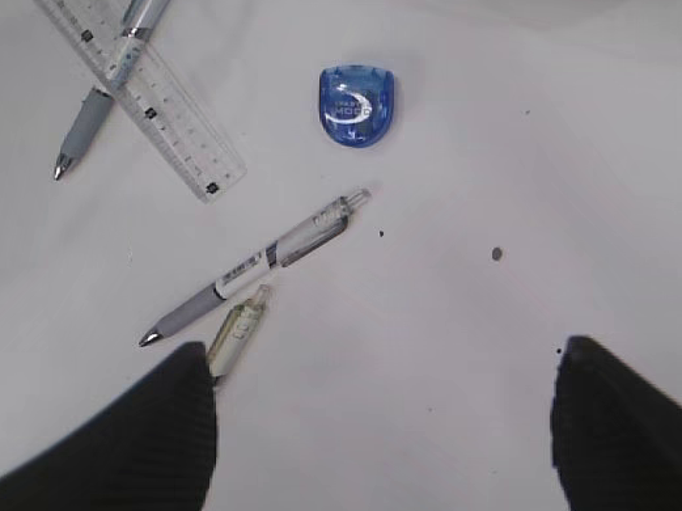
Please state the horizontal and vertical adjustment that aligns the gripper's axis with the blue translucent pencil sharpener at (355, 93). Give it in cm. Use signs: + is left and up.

+0.8, +0.1

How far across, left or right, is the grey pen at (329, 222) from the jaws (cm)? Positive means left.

+2.3

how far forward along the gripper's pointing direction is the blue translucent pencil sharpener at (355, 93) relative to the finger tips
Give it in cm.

21.2

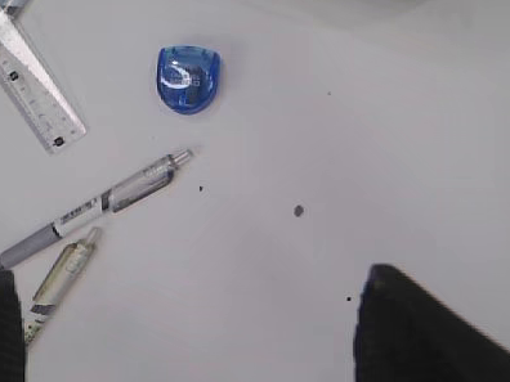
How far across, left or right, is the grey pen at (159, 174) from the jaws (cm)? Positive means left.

+1.2

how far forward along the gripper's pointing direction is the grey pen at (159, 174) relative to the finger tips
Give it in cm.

24.3

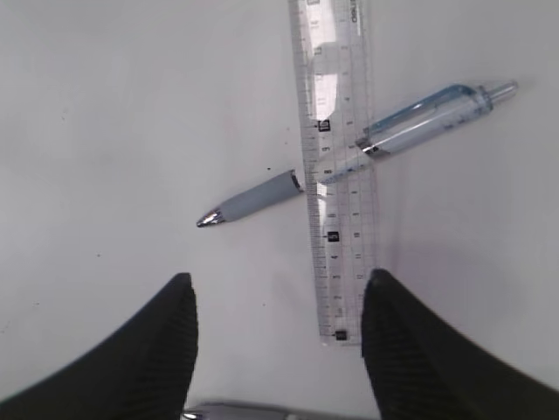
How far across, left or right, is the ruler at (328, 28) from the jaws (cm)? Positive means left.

-2.4

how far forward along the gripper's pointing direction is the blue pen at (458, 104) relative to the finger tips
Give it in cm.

6.9

